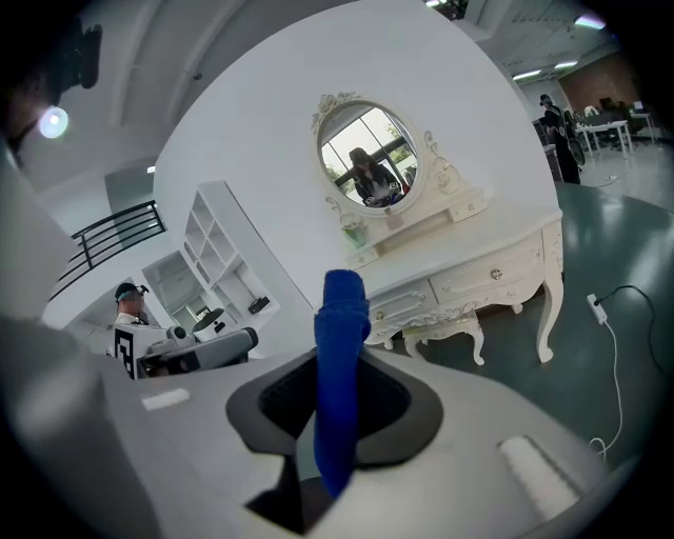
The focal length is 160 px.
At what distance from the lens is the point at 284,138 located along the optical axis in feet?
2.480

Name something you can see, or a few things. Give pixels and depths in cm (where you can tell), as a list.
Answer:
- oval mirror (368, 159)
- cloth (339, 379): 7.2 cm

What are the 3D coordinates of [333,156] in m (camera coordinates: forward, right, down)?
(0.743, -0.020, -0.597)

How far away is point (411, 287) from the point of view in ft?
1.584

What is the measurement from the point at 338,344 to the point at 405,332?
0.731m

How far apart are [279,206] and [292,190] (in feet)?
0.534

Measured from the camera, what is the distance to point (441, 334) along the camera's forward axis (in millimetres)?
609

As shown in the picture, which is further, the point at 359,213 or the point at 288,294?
the point at 288,294

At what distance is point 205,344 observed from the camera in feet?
0.386

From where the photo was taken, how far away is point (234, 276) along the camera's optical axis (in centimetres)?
155.9

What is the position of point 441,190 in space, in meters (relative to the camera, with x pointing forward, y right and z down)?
(0.618, 0.486, -0.366)

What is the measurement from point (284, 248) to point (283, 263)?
0.474ft

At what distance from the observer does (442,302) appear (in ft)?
1.550

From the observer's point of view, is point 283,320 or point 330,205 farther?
point 283,320

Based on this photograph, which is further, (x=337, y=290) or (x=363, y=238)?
(x=363, y=238)

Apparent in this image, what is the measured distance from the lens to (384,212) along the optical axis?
758 millimetres

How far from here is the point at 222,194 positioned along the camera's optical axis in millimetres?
1042

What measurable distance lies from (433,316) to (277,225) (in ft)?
3.570
